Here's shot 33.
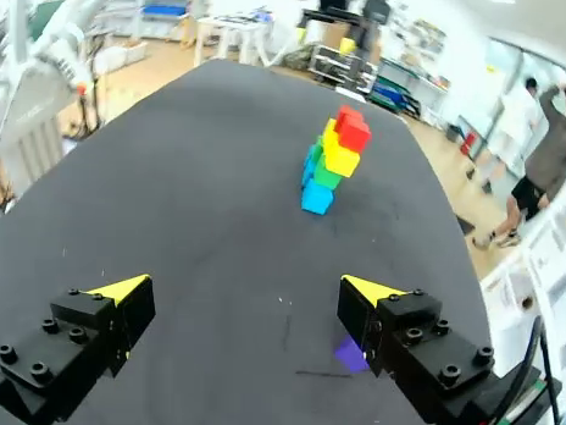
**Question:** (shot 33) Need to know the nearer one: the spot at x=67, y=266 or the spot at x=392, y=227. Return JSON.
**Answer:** {"result": "spot at x=67, y=266"}

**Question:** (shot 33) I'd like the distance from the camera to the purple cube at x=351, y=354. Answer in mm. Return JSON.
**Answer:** {"result_mm": 196}

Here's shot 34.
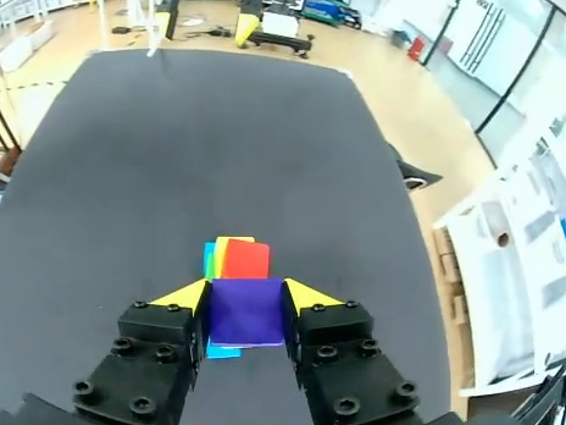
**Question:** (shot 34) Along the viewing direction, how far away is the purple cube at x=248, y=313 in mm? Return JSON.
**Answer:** {"result_mm": 103}

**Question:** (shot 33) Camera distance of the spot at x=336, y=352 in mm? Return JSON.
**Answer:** {"result_mm": 209}

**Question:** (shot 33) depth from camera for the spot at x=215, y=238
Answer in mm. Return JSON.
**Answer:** {"result_mm": 257}

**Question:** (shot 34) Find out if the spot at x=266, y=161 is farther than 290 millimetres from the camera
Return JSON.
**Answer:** {"result": true}

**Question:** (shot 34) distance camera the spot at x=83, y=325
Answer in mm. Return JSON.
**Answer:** {"result_mm": 196}

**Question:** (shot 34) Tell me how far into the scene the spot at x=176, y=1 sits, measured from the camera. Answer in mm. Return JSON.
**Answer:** {"result_mm": 217}

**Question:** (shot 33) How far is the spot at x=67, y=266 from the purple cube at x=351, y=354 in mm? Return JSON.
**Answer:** {"result_mm": 269}

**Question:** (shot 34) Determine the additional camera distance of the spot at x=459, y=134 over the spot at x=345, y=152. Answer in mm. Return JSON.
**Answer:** {"result_mm": 1975}

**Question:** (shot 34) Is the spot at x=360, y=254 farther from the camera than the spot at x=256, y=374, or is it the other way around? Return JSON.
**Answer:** {"result": "spot at x=360, y=254"}

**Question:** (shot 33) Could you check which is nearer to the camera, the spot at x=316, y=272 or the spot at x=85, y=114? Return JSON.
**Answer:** {"result": "spot at x=316, y=272"}

